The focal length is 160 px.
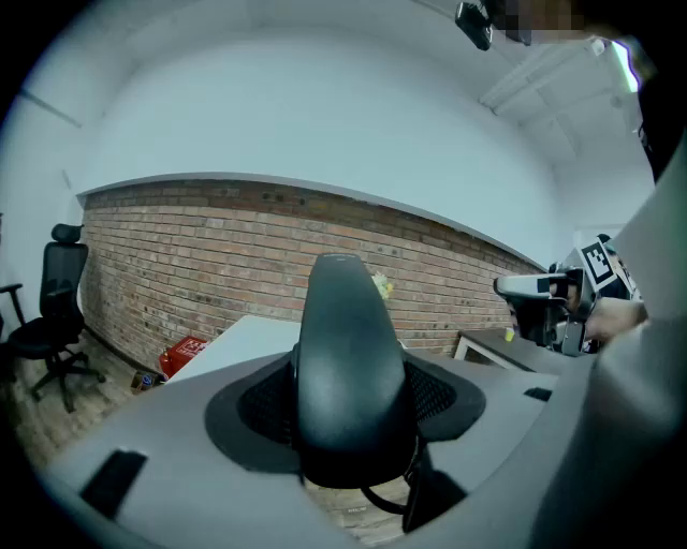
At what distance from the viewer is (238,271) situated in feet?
2.38

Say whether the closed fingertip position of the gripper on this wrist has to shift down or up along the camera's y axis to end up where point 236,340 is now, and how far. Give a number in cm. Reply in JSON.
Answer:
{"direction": "down", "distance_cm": 19.8}

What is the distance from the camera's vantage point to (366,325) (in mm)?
104

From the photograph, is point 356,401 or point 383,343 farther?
point 383,343

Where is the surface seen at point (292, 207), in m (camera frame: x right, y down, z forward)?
(-0.255, -0.330, 0.745)

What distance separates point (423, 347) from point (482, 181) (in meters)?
1.15

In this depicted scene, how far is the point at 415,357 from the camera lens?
0.09 meters

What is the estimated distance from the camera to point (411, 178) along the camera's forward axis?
0.69 meters

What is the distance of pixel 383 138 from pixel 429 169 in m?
0.28

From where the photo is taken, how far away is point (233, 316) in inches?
29.04

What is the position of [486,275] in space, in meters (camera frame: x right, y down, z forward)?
(1.076, 0.006, 0.997)

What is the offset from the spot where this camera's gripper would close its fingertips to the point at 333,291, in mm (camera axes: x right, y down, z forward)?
(-16, -41, 11)

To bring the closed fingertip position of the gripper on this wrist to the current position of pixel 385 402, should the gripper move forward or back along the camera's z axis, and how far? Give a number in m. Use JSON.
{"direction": "back", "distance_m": 0.037}

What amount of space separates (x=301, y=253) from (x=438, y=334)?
3.238ft

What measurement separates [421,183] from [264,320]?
1.03m

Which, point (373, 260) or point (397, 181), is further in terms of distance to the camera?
point (373, 260)

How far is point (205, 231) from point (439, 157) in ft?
4.31

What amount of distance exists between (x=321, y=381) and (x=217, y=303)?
91.9 centimetres

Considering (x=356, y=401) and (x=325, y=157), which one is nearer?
(x=356, y=401)

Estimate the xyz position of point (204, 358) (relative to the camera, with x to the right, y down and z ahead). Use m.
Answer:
(-0.434, 0.263, 0.376)

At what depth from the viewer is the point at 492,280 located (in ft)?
3.33

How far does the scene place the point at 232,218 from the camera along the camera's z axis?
2.284ft

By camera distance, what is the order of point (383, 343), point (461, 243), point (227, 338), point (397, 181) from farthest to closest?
point (461, 243)
point (397, 181)
point (227, 338)
point (383, 343)

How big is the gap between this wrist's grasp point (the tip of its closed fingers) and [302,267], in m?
0.71

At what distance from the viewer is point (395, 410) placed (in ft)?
0.23

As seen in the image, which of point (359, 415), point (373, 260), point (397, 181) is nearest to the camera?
point (359, 415)

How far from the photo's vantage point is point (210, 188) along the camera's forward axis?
2.142ft
